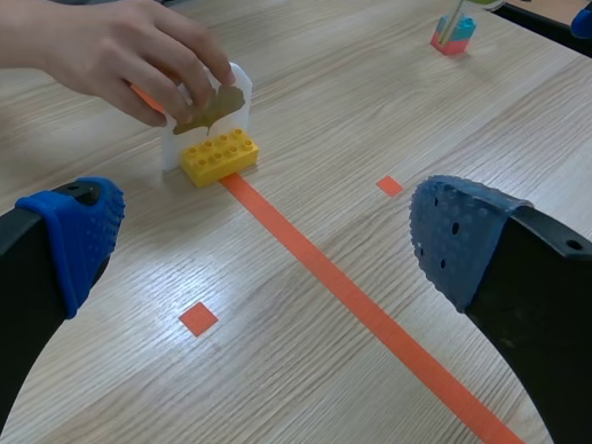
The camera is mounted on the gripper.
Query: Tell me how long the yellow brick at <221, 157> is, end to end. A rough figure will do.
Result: I'd guess 7 centimetres.
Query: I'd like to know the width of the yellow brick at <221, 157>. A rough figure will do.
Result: It's about 3 centimetres across.
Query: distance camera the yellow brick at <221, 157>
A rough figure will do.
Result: The yellow brick at <221, 157> sits about 39 centimetres away.
